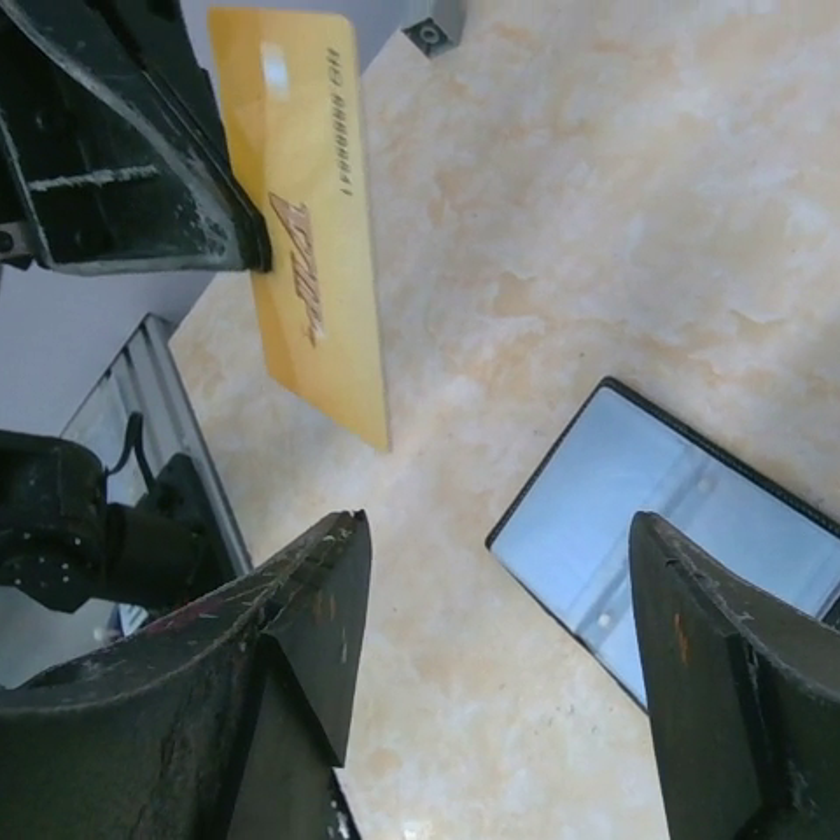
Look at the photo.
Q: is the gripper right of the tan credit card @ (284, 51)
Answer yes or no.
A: yes
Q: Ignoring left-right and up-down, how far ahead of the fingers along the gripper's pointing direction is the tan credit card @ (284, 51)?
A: 2.3 in
